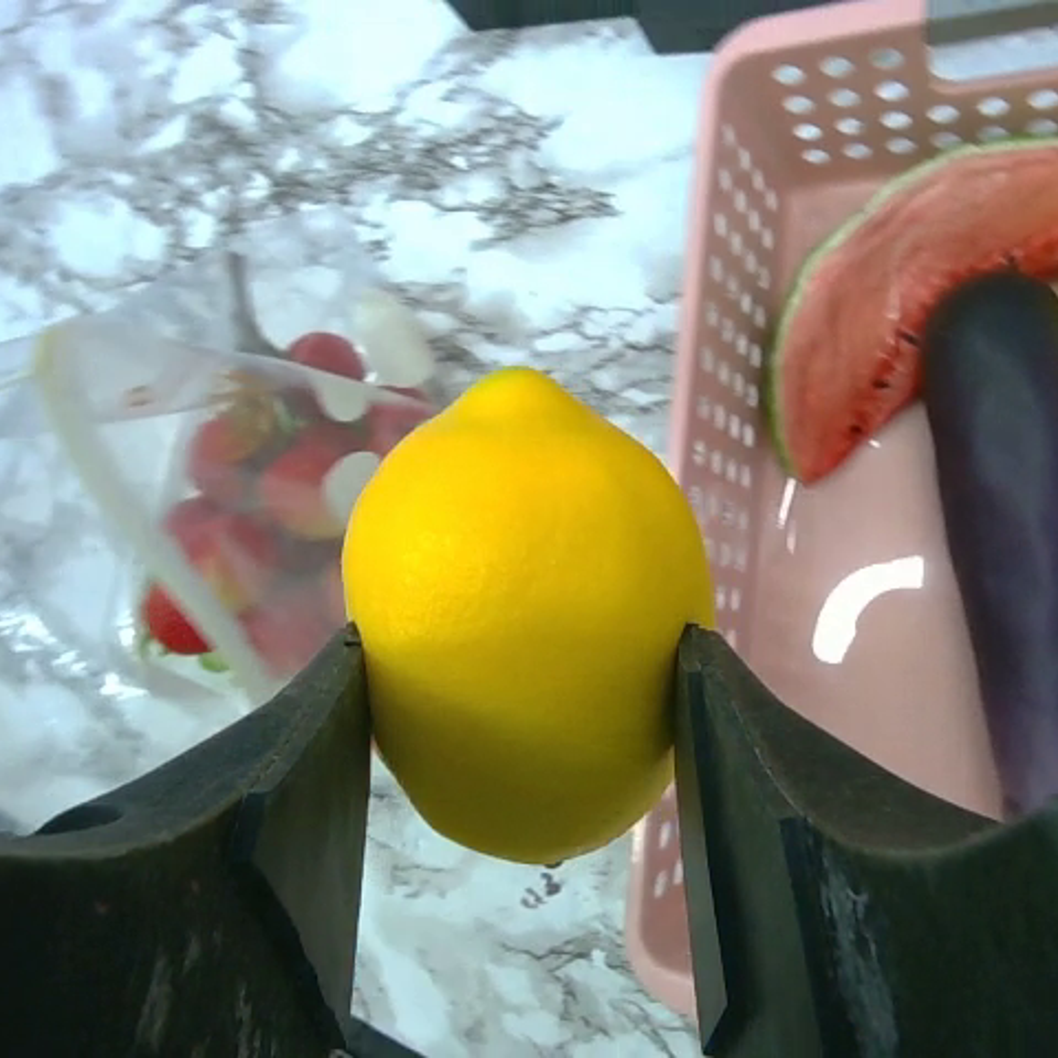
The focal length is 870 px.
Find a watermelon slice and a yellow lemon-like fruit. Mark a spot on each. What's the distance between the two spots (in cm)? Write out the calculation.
Watermelon slice: pixel (1017, 203), depth ≈ 27.7 cm
Yellow lemon-like fruit: pixel (525, 571), depth ≈ 12.6 cm
Gap in the image plane ≈ 18.7 cm
Depth gap = 27.7 - 12.6 = 15.1 cm
Distance = √(gap in the image plane² + depth gap²) = √(18.7² + 15.1²) = 24.0 cm
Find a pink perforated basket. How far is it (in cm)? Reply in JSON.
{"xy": [825, 98], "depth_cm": 28.0}
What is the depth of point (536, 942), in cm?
35.6
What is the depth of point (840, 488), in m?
0.32
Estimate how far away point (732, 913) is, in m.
0.09
